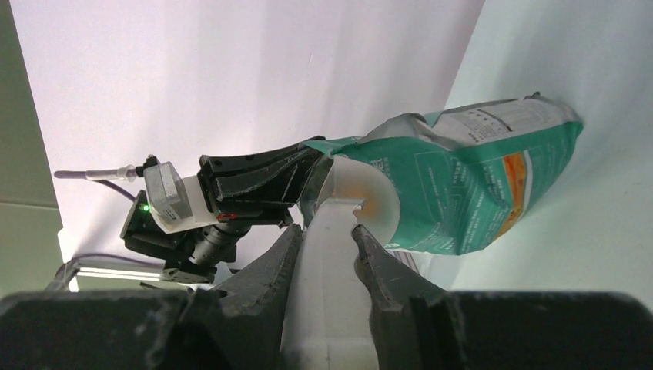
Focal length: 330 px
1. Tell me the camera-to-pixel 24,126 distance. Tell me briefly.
I'd estimate 91 cm.
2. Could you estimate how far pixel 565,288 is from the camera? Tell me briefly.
Around 41 cm.
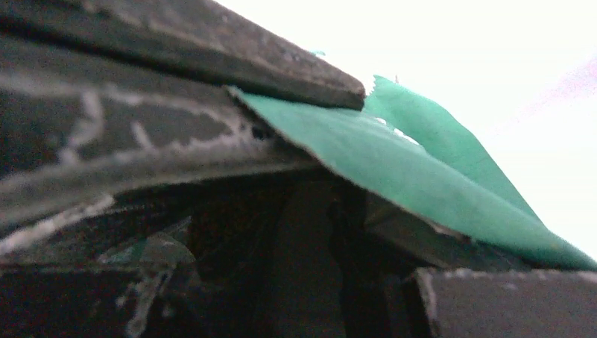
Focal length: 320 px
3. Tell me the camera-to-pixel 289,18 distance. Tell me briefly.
I'd estimate 41 cm.
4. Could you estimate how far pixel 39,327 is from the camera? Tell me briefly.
Around 3 cm.
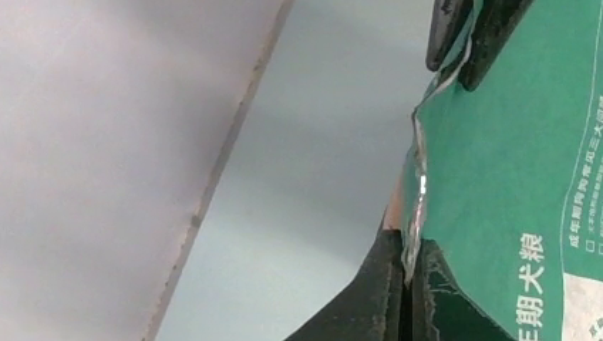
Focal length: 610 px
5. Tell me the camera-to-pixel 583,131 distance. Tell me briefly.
I'd estimate 17 cm.
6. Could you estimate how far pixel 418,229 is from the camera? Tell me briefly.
Around 13 cm.
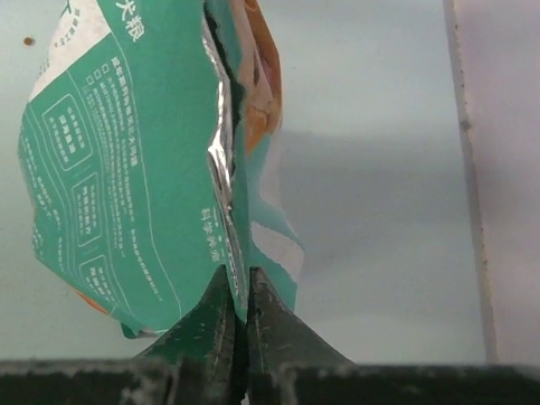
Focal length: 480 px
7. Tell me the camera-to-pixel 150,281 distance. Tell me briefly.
I'd estimate 17 cm.
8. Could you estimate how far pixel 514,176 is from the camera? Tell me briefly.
Around 58 cm.
